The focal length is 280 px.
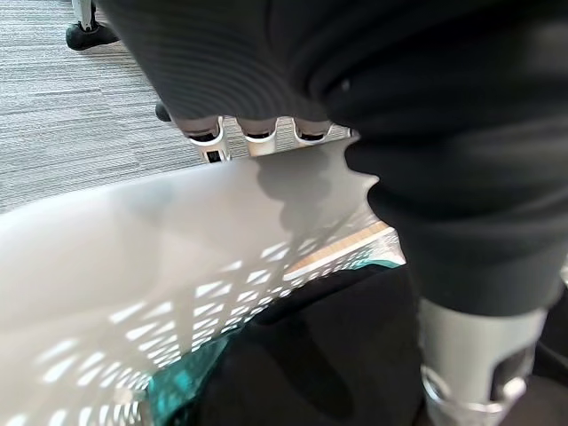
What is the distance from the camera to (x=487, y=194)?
4.7 centimetres

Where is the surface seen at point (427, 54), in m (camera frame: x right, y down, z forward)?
(0.021, -0.027, 0.042)

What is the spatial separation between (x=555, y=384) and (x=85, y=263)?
20.0 cm

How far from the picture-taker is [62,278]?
6.0 centimetres

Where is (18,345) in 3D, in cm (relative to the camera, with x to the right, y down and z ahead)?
(-6.0, 2.6, 6.0)

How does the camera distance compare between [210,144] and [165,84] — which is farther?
[210,144]

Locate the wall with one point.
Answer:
[133, 257]

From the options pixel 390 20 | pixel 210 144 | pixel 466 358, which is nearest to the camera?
pixel 390 20

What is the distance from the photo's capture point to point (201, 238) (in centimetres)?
7.7

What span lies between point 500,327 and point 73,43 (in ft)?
3.451

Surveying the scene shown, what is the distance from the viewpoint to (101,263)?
0.210 feet

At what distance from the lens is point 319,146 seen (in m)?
0.099

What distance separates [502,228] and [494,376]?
4.4cm

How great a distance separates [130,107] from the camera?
0.785 metres

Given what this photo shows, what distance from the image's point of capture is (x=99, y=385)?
0.101m

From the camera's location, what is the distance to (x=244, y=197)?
84mm

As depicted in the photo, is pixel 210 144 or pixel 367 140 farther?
pixel 210 144

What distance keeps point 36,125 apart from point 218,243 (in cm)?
89.7
